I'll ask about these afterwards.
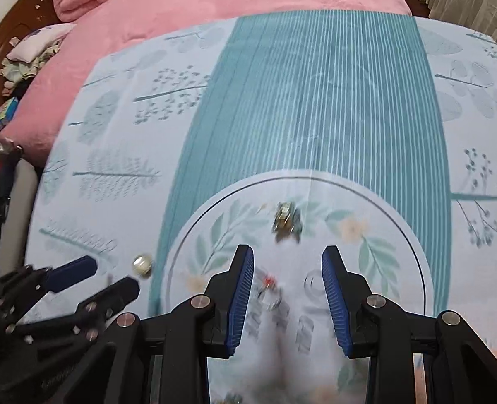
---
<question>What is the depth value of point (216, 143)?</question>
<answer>I'd say 8.7 inches.</answer>
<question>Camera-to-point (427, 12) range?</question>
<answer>Its depth is about 37.1 inches.</answer>
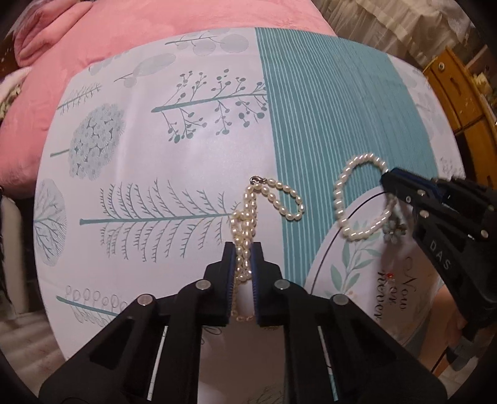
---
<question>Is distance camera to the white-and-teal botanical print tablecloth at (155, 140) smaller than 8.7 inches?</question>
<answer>Yes.</answer>
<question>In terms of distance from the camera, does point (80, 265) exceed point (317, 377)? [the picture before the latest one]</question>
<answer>Yes.</answer>
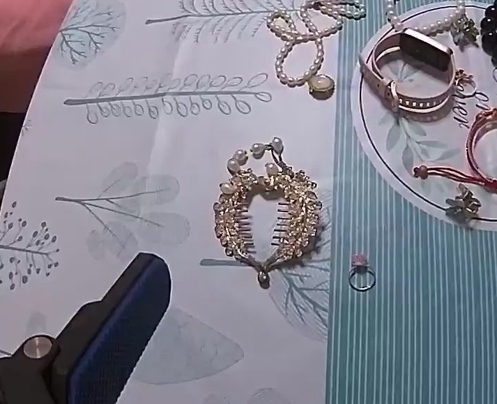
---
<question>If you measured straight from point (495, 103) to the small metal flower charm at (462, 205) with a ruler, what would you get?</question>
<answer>Roughly 3.6 inches.</answer>
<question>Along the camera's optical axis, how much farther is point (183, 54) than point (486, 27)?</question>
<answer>I'd say 2.5 inches.</answer>
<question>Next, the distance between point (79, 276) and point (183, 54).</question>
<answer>approx 7.9 inches</answer>
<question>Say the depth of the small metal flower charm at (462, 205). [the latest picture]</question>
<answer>Looks like 10.1 inches.</answer>
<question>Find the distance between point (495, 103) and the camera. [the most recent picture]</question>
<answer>It's about 10.9 inches away.</answer>
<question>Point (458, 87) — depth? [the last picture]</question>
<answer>Point (458, 87) sits about 11.3 inches away.</answer>
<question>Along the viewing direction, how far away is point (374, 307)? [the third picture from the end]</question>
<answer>2.8 inches from the camera.</answer>
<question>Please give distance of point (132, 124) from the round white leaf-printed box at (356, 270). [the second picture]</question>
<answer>approx 9.3 inches</answer>
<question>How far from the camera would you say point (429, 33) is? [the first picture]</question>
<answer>I'd estimate 7.6 inches.</answer>
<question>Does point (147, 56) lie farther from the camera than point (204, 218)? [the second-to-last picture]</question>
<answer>Yes.</answer>
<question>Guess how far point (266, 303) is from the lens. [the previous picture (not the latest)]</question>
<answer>2.8 inches, roughly.</answer>
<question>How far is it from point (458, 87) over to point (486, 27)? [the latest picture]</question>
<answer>~2.6 inches</answer>
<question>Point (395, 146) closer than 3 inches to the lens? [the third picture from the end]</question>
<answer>No.</answer>
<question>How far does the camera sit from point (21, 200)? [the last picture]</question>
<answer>13.4 inches, roughly.</answer>
